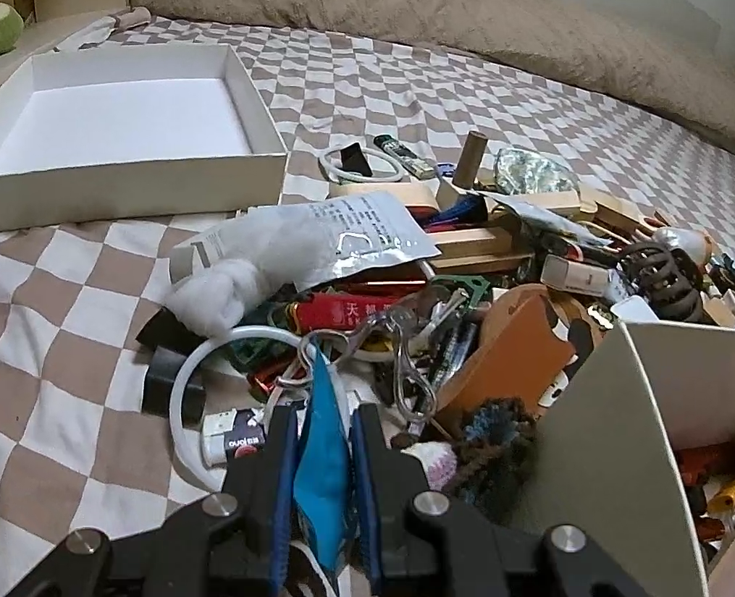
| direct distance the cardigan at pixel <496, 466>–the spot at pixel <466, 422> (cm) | not in frame |
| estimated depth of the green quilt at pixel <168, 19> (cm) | not in this picture |
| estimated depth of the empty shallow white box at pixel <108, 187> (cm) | 25.8 |
